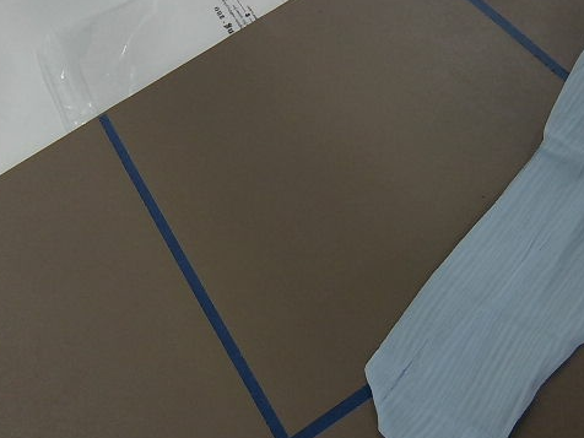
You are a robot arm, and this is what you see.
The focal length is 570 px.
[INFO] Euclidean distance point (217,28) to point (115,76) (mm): 156
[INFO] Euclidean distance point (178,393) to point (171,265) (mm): 116
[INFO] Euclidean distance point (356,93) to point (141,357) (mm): 327
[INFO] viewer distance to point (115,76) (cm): 78.7
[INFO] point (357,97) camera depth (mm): 579
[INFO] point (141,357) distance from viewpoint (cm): 50.6
